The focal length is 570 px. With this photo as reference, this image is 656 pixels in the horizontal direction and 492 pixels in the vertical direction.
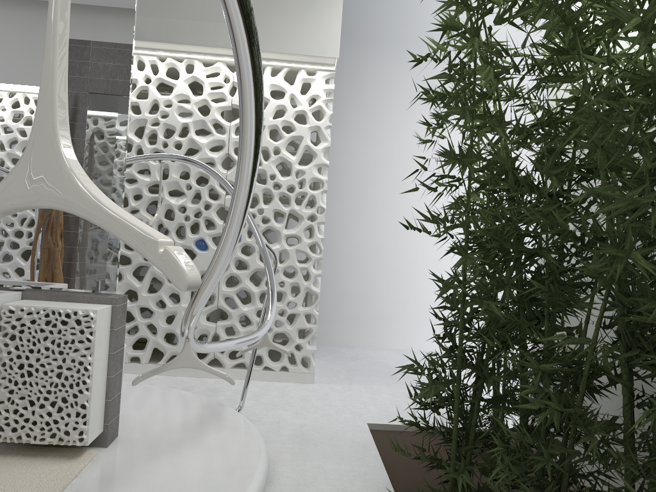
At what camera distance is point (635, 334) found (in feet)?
7.27

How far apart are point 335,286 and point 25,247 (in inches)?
198

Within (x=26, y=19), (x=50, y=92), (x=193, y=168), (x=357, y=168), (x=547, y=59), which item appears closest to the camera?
(x=50, y=92)

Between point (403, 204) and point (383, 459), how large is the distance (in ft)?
15.2

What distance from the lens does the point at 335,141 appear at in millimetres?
7921

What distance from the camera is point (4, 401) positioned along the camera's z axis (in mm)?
2915

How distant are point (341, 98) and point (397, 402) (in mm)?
4467

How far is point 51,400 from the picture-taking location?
2.92 meters

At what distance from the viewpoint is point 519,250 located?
272cm

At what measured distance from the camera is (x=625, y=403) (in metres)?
2.28

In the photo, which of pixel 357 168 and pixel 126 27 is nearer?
pixel 126 27

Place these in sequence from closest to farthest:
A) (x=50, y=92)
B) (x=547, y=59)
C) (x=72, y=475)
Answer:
(x=50, y=92) < (x=547, y=59) < (x=72, y=475)

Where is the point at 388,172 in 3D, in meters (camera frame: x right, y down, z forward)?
(0.85, -1.03, 7.96)

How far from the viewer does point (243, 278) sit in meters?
5.60

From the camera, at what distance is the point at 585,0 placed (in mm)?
2174

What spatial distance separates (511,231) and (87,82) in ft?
8.32

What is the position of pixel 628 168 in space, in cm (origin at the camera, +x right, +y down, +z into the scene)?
(116, -30, 220)

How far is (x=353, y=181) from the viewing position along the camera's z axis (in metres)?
7.93

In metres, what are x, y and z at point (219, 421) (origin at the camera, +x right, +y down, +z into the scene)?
(-0.73, 1.18, 3.81)

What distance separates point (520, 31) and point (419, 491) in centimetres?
710

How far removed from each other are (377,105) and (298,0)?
2.91 meters

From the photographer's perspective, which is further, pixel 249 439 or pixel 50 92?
pixel 249 439

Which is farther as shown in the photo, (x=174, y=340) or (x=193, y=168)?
(x=174, y=340)
